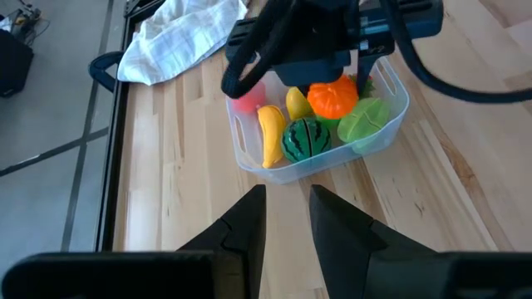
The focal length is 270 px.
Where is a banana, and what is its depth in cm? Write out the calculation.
Position in the image: (270, 137)
Endpoints: (270, 106), (276, 163)
Size in pixels = sqrt((276 - 270)^2 + (163 - 106)^2) = 57 px
Physical size ≈ 7.8 cm
Depth = focal length * physical size / size in pixels = 270 * 7.8 / 57 = 36.9 cm
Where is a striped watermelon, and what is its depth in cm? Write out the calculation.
Position in the image: (306, 138)
Endpoints: (281, 146), (328, 130)
Size in pixels = sqrt((328 - 281)^2 + (146 - 130)^2) = 50 px
Physical size ≈ 6.1 cm
Depth = focal length * physical size / size in pixels = 270 * 6.1 / 50 = 32.9 cm
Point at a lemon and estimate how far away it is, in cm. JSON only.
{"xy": [297, 101], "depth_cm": 35.9}
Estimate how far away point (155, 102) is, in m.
0.54
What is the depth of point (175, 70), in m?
0.55
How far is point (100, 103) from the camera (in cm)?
217.6
